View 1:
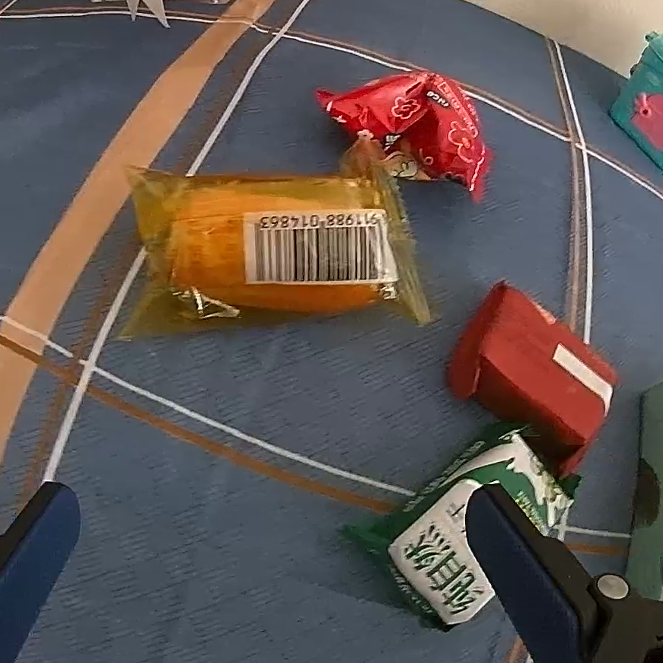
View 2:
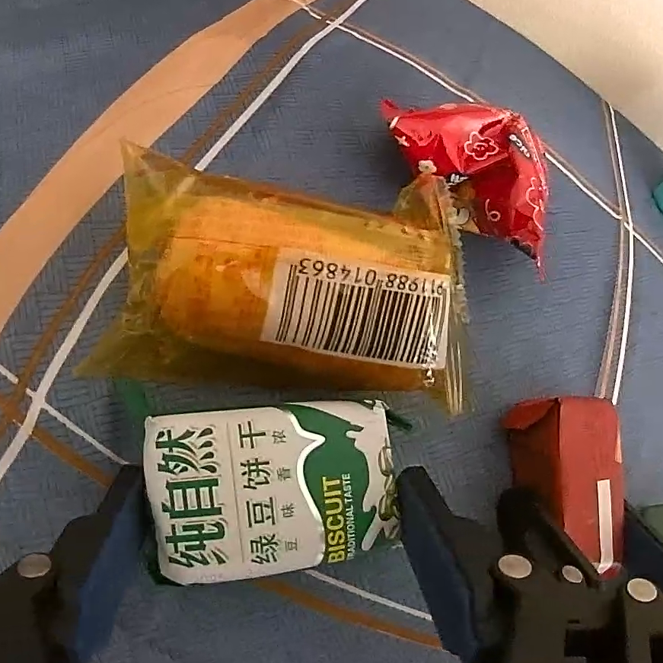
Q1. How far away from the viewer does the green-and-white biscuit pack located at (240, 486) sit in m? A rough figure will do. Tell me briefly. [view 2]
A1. Depth: 0.10 m.

